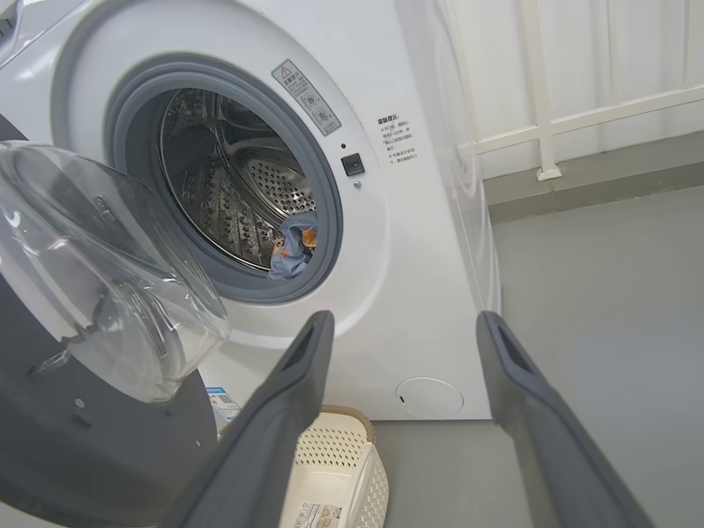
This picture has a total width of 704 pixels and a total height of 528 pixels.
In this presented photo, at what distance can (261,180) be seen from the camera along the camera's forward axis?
0.745 metres

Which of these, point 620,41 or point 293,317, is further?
point 620,41

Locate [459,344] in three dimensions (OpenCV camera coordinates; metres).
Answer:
(0.136, 0.101, 0.434)

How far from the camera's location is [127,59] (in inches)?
15.71

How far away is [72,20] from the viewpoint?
1.256 feet

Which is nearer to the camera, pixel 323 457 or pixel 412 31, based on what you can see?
pixel 412 31

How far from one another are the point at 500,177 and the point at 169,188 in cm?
86.2

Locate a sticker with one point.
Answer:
(313, 515)

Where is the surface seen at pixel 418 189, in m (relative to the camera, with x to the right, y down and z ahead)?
(0.069, -0.075, 0.356)

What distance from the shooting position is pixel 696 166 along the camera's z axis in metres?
0.800

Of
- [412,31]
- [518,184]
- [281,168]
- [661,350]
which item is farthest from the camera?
[518,184]

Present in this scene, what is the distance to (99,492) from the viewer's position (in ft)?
0.729

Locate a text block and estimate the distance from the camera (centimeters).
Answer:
(394, 137), 33.6 centimeters

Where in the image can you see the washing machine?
[430,242]

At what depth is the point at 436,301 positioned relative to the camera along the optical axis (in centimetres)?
41.3

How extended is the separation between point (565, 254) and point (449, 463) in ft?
1.847

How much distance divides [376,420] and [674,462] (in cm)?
40.9

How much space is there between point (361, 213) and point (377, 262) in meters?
0.063

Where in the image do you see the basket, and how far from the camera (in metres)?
(342, 454), 0.535 metres

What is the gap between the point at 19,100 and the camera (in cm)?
45.3

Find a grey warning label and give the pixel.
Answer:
[305,94]

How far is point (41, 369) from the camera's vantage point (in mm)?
219
